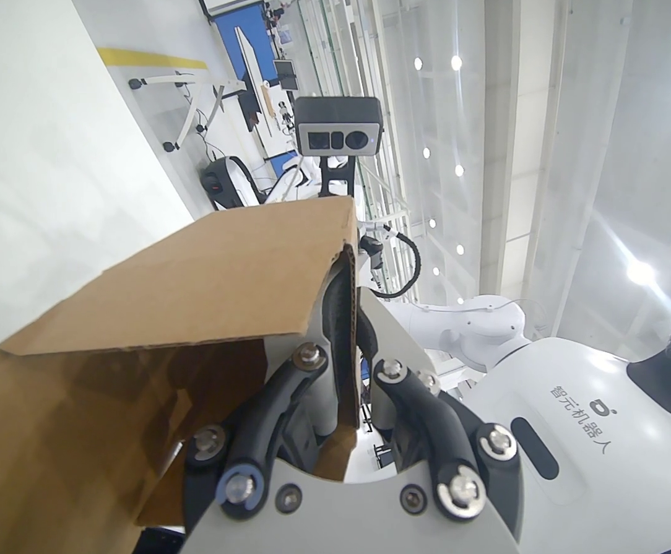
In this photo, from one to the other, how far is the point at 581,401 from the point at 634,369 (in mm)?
104

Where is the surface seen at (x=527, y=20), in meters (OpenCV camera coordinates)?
(2.321, -3.142, 3.357)

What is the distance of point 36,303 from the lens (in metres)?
0.25

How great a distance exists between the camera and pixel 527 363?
365 mm

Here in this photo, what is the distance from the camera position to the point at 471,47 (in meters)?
4.19

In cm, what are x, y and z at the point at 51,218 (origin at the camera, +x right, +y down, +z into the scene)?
(-27.8, -5.8, 29.2)

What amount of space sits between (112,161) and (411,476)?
1.721ft

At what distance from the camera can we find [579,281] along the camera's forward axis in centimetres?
435.2

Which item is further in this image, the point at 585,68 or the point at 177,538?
the point at 585,68

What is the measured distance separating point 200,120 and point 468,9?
4.01 meters

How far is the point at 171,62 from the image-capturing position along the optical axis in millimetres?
2674

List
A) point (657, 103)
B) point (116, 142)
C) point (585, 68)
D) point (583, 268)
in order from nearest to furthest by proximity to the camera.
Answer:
1. point (116, 142)
2. point (657, 103)
3. point (585, 68)
4. point (583, 268)

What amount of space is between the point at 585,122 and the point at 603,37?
955 mm

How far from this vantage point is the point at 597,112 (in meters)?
3.38

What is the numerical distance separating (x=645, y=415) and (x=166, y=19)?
411.4 centimetres

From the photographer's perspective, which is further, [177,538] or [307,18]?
[307,18]

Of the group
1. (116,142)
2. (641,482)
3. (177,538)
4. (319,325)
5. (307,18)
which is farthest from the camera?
(307,18)

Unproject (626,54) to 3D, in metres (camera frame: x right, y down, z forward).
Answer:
(3.223, -2.516, 2.868)

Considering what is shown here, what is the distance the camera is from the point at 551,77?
12.230ft

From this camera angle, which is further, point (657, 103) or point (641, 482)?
point (657, 103)

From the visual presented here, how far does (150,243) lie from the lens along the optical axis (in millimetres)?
444

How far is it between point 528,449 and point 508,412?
0.04 m

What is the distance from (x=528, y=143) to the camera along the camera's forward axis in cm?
415.1
